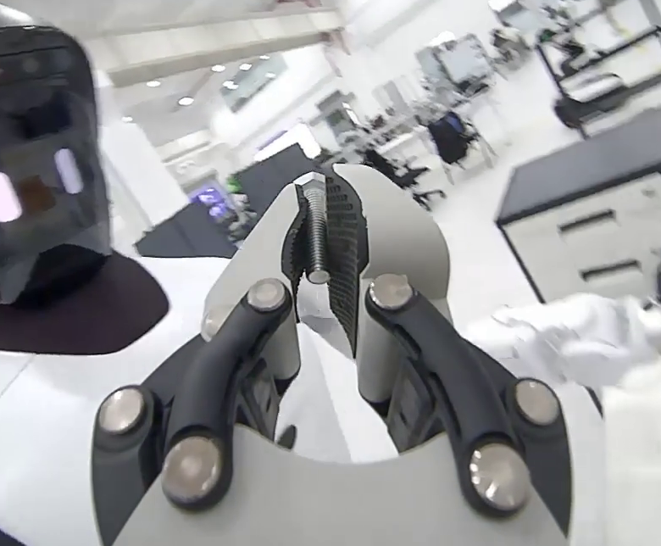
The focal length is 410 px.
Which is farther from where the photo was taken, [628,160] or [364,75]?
[364,75]

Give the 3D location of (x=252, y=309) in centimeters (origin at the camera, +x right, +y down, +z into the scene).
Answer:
(-1.7, 0.7, 8.7)

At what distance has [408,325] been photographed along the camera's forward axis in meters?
0.083

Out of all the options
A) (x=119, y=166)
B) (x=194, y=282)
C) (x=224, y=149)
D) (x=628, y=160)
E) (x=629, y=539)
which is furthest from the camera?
(x=224, y=149)

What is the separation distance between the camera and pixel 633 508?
546 millimetres

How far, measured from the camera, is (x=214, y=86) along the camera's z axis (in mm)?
6058

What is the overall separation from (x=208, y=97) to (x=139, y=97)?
3.418 ft

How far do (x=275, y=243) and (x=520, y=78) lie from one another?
5.591m

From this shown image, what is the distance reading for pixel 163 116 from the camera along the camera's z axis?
5913mm

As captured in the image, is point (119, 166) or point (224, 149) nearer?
point (119, 166)

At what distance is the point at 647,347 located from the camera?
0.457 m

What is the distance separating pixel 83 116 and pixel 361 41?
6898 millimetres

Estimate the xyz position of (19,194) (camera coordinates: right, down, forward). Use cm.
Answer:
(-22.9, -5.6, 29.7)

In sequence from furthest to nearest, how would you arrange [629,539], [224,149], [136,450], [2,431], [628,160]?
[224,149], [628,160], [629,539], [2,431], [136,450]

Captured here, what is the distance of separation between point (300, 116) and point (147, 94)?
217.8cm

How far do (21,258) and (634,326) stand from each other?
0.608 meters

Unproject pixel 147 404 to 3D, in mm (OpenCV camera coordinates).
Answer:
(-32, 22, 77)

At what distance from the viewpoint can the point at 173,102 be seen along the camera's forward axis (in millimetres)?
5908

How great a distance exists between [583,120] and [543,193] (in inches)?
102.76

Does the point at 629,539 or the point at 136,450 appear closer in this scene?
the point at 136,450

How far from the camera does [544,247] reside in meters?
0.909

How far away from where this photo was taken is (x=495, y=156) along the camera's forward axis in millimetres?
4341

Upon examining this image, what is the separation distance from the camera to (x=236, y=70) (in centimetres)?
589.3
